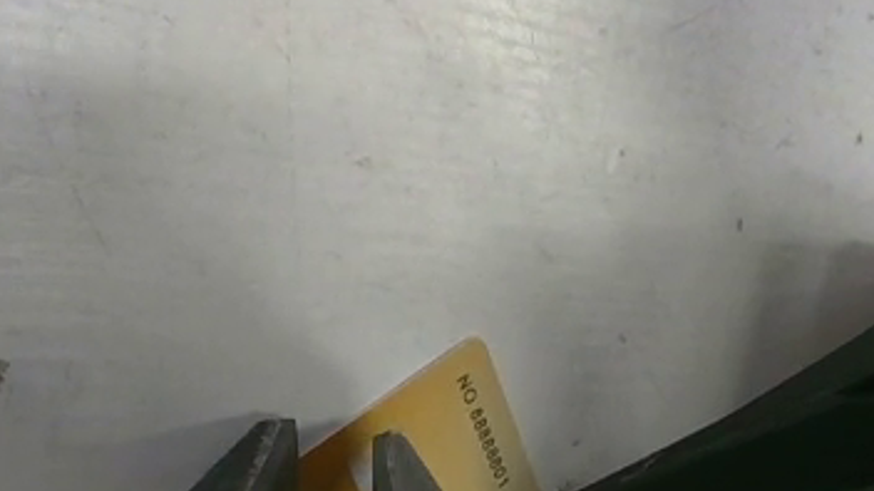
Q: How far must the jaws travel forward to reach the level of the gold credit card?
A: 1.6 cm.
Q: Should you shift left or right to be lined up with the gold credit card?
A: Right.
